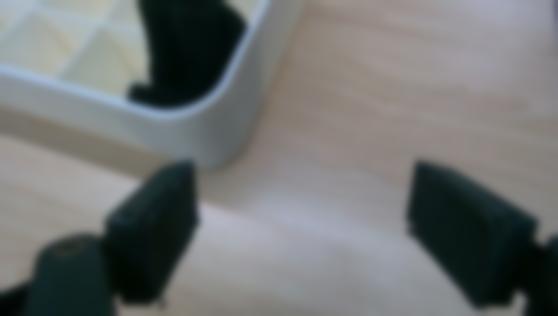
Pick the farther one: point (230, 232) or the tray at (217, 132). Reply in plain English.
When point (230, 232) and the tray at (217, 132) are compared by camera distance, the farther is point (230, 232).

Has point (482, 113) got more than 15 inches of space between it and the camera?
No

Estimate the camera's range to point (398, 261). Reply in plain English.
The camera is separated from point (398, 261) by 6.6 inches.

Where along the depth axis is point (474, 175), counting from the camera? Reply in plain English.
The estimated depth of point (474, 175) from the camera is 7.3 inches.

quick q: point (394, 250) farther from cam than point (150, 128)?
Yes

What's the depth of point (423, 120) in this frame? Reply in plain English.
Point (423, 120) appears at a camera distance of 8.1 inches.

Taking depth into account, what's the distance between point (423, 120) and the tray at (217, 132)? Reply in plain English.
The 3D distance between point (423, 120) and the tray at (217, 132) comes to 5.8 inches.

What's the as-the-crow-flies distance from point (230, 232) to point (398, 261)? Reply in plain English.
From point (230, 232) to point (398, 261) it is 4.0 inches.

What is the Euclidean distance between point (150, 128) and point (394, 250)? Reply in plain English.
Straight-line distance, point (150, 128) to point (394, 250): 6.1 inches.

